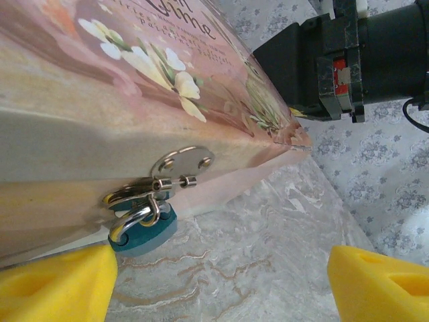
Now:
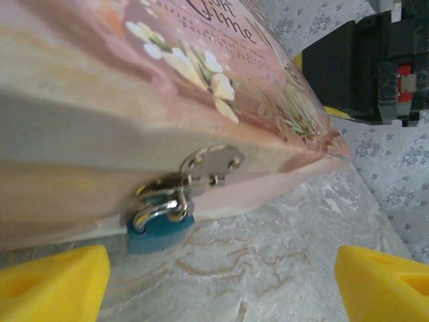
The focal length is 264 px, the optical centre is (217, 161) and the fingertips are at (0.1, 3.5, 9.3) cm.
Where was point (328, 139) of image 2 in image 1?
[291, 132]
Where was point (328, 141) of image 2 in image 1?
[291, 133]
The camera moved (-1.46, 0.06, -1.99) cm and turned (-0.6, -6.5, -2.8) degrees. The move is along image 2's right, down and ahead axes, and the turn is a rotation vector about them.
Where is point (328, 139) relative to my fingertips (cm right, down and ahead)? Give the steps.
Match in image 1: (291, 132)
Lens distortion: small
Without the rotation = (291, 132) rotated by (0.6, 6.5, 2.8) degrees = (326, 133)
Parallax in y = 133 - 139 = -6 px, too small to triangulate
Depth by eye ≈ 13.6 cm
Right of the camera = (x - centre x) · depth / focal length = (328 - 217) · 13.6 / 264 = 5.7 cm
Down from the camera = (y - centre y) · depth / focal length = (139 - 161) · 13.6 / 264 = -1.1 cm
From the fingertips = (right, down, depth) - fingertips = (5.7, -1.1, 13.6) - (0.1, 3.5, 9.3) = (5.6, -4.6, 4.3) cm
Is that point where the fingertips would close? no
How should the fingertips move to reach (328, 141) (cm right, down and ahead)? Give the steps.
Match in image 1: (291, 133)
Lens distortion: too large to triangulate
Depth by eye ≈ 13.5 cm
Right of the camera = (x - centre x) · depth / focal length = (328 - 217) · 13.5 / 264 = 5.7 cm
Down from the camera = (y - centre y) · depth / focal length = (141 - 161) · 13.5 / 264 = -1.0 cm
From the fingertips = (right, down, depth) - fingertips = (5.7, -1.0, 13.5) - (0.1, 3.5, 9.3) = (5.6, -4.5, 4.2) cm
Is that point where the fingertips would close? no
